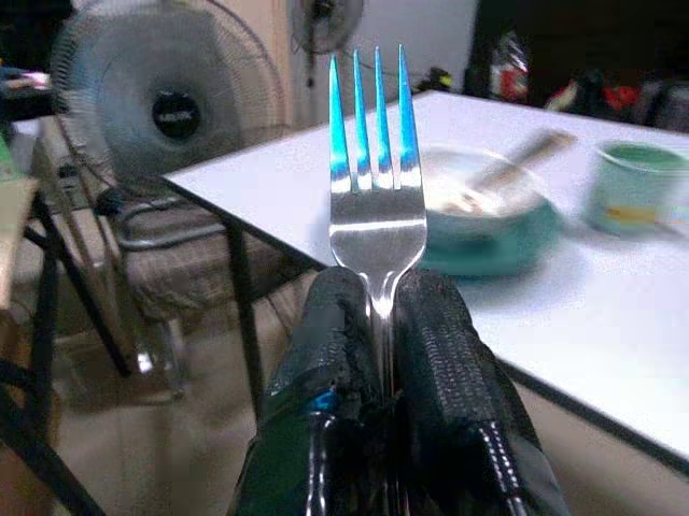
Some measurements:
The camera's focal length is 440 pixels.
**Find the real distance, not the image one, between the spot at pixel (179, 367) and the spot at pixel (47, 232). Answer in cm. Round it.**
51

**Estimate the real-world distance between the spot at pixel (346, 165) and the spot at pixel (401, 180). Answer in cm. Round it.**
2

**Taking depth into account, what's the distance between the spot at pixel (409, 370) and the spot at pixel (643, 426) in cm? Round it.**
27

**What depth would a depth sensor at the camera report for the spot at pixel (401, 180) in cm? Round it.**
12

